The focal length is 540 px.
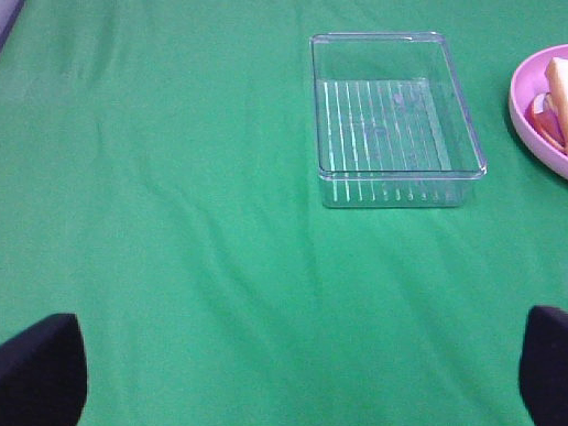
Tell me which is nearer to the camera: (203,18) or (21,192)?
(21,192)

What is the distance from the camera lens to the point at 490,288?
40.9 centimetres

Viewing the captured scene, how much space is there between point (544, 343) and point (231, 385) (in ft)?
0.923

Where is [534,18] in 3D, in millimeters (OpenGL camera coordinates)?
(298, 232, -639)

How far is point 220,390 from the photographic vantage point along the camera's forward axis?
14.23 inches

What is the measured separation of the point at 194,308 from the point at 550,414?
315 mm

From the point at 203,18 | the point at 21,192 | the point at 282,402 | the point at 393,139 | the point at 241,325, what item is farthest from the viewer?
the point at 203,18

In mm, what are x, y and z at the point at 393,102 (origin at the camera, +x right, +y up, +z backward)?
(110, 111, -542)

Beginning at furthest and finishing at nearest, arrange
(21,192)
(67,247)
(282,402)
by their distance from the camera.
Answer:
(21,192) > (67,247) > (282,402)

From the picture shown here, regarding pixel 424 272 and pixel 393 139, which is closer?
pixel 424 272

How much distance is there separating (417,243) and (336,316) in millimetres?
95

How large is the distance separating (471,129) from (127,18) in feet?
1.357

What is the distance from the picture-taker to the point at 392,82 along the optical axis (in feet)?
1.848

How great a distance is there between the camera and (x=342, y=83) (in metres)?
0.562

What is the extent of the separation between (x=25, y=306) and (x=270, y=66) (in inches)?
13.08

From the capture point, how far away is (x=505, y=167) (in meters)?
0.488

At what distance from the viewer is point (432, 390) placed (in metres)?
0.360

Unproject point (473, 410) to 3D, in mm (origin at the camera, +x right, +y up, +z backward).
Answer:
(123, -128, -353)

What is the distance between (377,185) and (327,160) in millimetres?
63

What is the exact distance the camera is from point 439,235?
0.440 metres

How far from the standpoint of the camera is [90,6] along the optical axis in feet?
2.124

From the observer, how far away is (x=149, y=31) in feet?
2.021

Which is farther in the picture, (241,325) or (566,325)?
(241,325)
